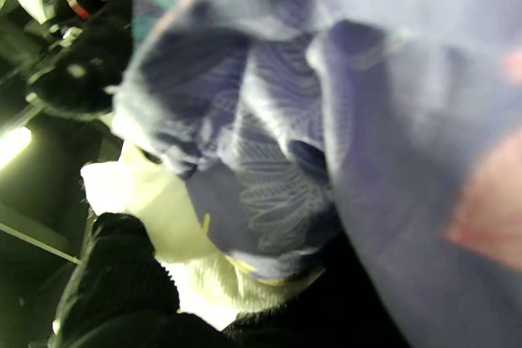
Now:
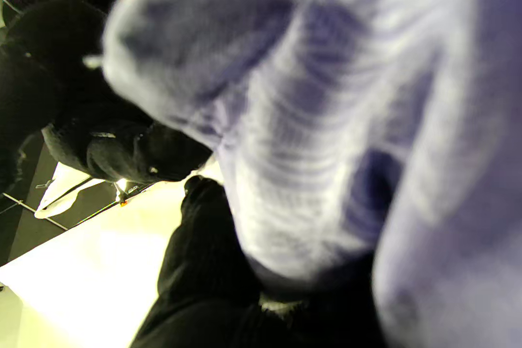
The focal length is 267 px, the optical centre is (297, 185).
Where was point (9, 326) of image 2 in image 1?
out of view
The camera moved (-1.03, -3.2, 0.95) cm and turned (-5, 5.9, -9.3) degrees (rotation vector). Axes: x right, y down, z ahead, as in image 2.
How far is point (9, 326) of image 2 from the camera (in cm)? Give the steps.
Match in image 1: out of view, so can't triangulate
Estimated depth ≈ 80.2 cm
